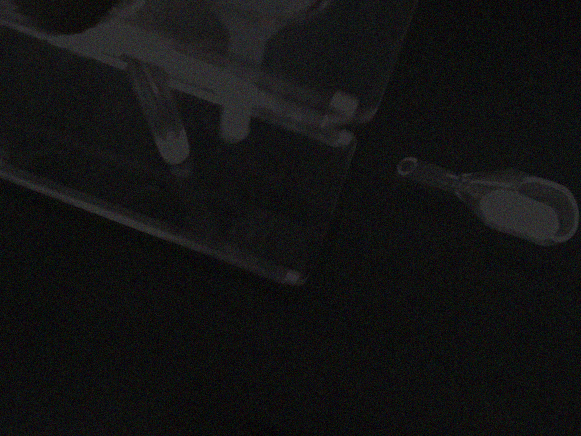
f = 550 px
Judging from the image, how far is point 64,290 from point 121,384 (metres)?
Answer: Looks like 0.061 metres.
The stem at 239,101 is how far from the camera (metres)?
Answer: It's about 0.342 metres away.
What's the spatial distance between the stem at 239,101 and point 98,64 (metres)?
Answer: The distance is about 0.089 metres.
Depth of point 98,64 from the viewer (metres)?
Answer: I'd estimate 0.343 metres.
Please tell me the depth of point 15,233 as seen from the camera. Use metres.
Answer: About 0.312 metres.
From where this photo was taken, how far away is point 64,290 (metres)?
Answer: Its depth is about 0.305 metres.
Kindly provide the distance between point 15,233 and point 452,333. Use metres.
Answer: Looks like 0.250 metres.
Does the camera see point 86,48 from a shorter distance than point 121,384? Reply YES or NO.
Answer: NO
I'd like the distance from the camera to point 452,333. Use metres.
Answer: Its depth is about 0.311 metres.
